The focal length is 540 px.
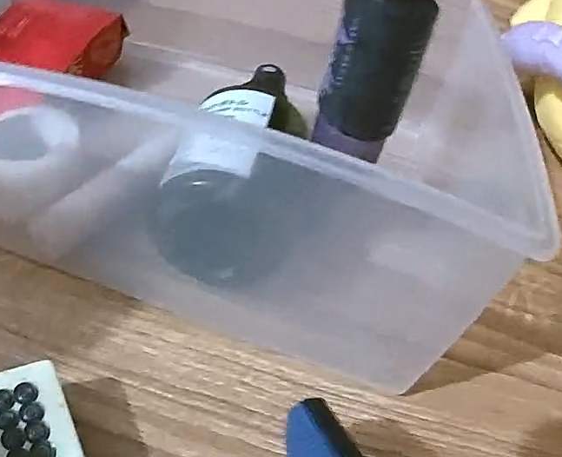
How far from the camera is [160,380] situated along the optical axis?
0.472ft

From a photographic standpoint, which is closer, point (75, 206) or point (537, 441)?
point (75, 206)

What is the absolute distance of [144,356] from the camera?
0.148 meters

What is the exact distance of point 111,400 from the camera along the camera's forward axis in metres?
0.136

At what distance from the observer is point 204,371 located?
149 mm

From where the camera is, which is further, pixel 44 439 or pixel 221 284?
pixel 221 284

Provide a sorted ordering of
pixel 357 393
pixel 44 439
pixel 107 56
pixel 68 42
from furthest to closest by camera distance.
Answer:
pixel 107 56 > pixel 68 42 > pixel 357 393 > pixel 44 439

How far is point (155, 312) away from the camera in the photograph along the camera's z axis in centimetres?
16.0

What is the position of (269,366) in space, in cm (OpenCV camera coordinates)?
(-0.2, 4.0, 15.5)

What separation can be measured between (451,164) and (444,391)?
82mm

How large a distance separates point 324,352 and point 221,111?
3.09 inches

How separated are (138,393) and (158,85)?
0.517 ft

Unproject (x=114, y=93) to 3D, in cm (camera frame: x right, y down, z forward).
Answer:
(-3.4, -2.9, 10.6)

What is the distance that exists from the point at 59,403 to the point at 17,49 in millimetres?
166

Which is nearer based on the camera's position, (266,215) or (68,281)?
(266,215)

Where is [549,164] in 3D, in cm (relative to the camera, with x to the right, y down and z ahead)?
(15.5, -3.7, 27.5)

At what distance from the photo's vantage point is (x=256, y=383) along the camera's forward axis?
0.151 meters

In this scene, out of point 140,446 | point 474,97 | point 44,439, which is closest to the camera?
point 44,439

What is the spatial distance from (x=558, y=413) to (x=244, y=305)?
4.79 inches

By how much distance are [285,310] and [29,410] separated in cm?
7.1

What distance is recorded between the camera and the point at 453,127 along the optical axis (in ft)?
0.689

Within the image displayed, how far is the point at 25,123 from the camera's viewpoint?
0.381 ft

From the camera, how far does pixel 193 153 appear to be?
0.362 feet
